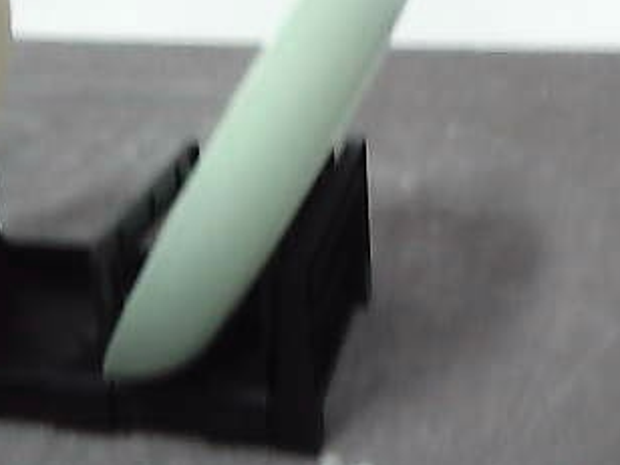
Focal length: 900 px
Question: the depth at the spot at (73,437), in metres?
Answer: Looks like 0.339 m.

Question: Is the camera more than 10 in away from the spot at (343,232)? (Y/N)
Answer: Y.

